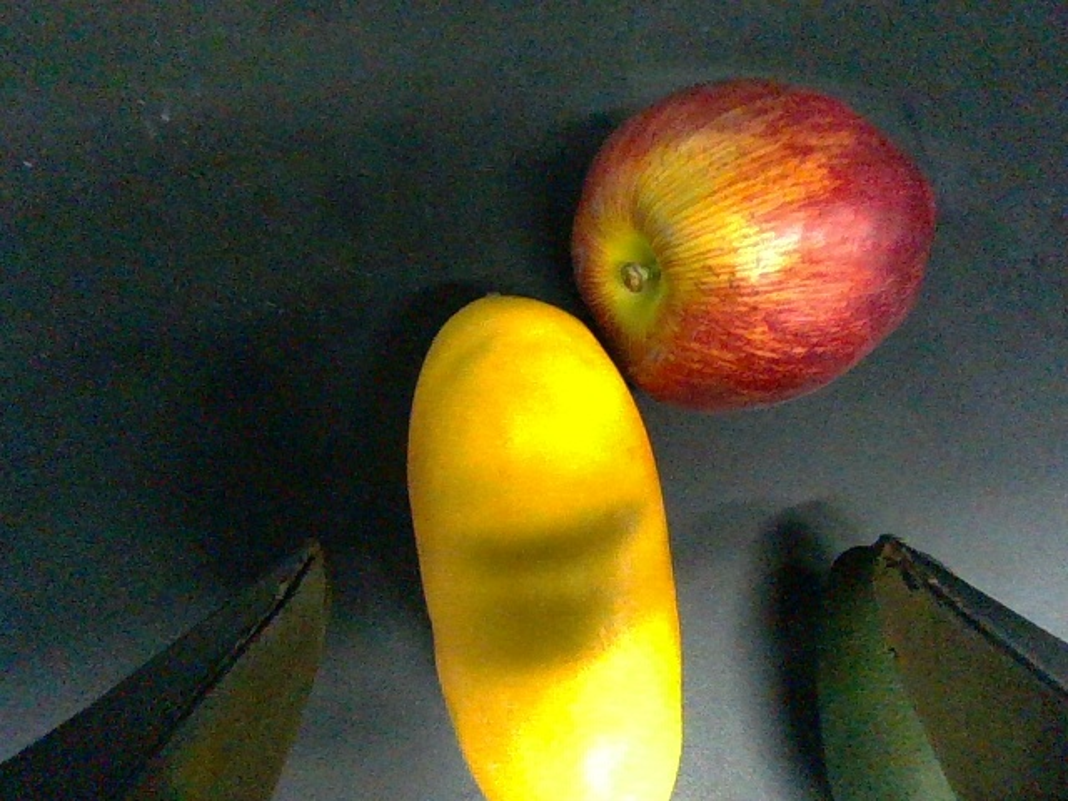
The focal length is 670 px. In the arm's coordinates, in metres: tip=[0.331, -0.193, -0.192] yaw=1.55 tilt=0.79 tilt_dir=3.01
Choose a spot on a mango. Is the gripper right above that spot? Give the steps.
Mango: at (543, 553)
Where the gripper would land: (565, 561)
Offset right in the picture ~ -0.004 m
Offset up in the picture ~ 0.001 m
Picture right, in the arm's axes = (cos(yaw), sin(yaw)) = (cos(1.55), sin(1.55)) = (0.021, 1.000)
Picture up, in the arm's axes = (-sin(yaw), cos(yaw)) = (-1.000, 0.021)
Move = offset right * picture right + offset up * picture up = -0.004 * (0.021, 1.000) + 0.001 * (-1.000, 0.021) = (-0.001, -0.004) m
Goal = tip + move = (0.331, -0.193) + (-0.001, -0.004) = (0.330, -0.197) m
Length of the move = sqrt((-0.001)**2 + (-0.004)**2) = 0.004 m
Lined up (within 0.02 m)? 0.004 < 0.02, so yes
